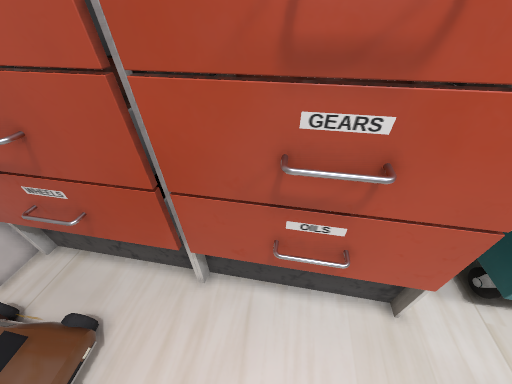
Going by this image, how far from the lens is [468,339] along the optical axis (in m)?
0.570

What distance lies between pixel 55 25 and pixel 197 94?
0.584 feet

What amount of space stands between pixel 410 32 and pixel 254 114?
0.570ft

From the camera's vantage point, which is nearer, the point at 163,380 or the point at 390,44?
the point at 390,44

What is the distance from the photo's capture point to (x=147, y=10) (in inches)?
8.80

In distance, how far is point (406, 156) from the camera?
0.906ft

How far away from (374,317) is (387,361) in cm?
10.2

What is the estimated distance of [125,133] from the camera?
0.332 metres

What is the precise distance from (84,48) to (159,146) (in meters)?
0.142

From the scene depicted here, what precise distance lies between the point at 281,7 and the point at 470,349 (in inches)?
34.39

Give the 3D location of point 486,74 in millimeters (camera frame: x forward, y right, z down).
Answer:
(208, 228, -116)

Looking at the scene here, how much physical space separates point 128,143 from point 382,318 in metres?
0.774

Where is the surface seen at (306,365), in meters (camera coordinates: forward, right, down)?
(0.529, 0.127, 0.436)

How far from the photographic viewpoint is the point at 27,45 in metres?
0.270

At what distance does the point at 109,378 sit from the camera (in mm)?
512

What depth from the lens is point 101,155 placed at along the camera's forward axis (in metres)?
0.372

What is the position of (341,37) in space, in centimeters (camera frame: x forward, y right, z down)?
(21.0, 8.5, -15.4)

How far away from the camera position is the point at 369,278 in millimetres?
470

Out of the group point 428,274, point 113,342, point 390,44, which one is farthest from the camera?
point 113,342

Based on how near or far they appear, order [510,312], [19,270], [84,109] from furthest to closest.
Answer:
[19,270], [510,312], [84,109]

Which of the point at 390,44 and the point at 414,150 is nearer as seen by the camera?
the point at 390,44

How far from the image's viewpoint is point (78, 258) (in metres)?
0.761
